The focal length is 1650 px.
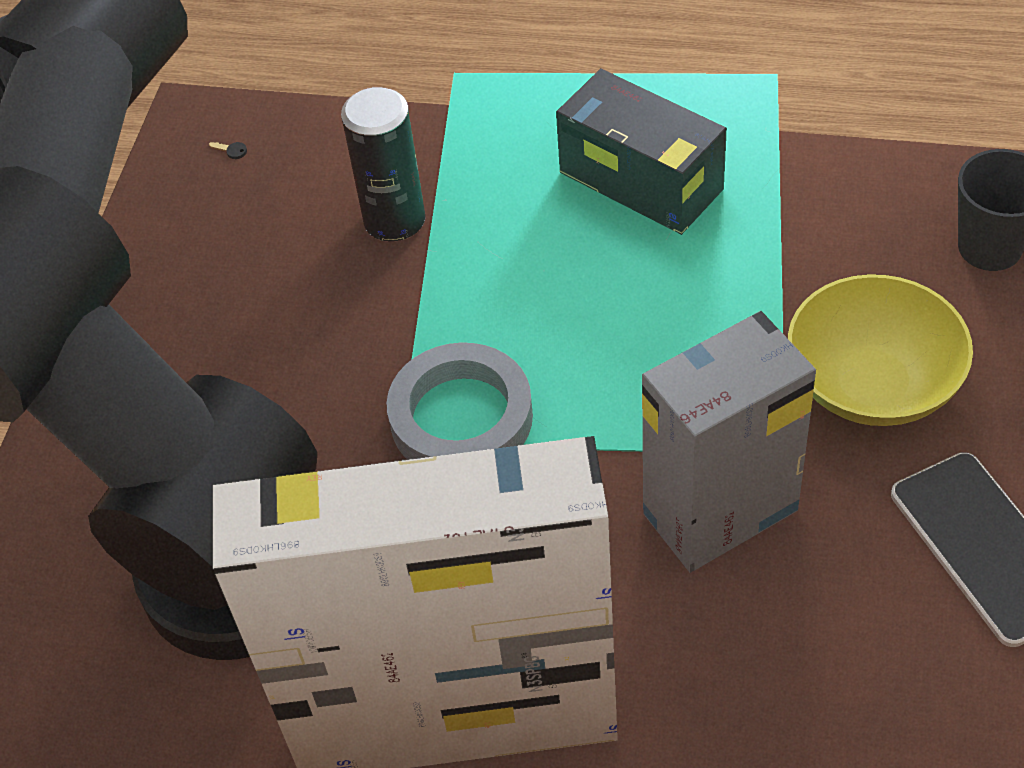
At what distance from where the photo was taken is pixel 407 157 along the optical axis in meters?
1.32

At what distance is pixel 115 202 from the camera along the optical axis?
144.4 cm

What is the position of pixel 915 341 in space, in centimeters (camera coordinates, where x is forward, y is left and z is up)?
(127.8, -31.3, 3.3)

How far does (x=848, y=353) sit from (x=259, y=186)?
0.53 m

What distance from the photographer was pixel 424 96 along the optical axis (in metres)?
2.38

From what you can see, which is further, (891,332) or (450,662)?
(891,332)

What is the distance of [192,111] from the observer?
1506 mm

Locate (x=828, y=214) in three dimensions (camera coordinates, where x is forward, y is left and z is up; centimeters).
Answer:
(137.8, -26.5, 14.2)

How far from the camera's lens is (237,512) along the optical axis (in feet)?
2.95

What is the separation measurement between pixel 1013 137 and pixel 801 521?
1.23 metres

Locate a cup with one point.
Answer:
(995, 192)

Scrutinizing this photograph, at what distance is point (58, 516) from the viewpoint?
1249 millimetres

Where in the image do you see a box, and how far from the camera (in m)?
(427, 604), 0.935 m

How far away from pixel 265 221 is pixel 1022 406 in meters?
0.64

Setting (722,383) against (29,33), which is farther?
(29,33)

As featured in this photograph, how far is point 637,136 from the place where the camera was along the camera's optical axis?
4.400 ft

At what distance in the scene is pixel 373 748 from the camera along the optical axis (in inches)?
42.38

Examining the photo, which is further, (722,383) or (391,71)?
(391,71)

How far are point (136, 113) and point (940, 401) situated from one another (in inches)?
60.29
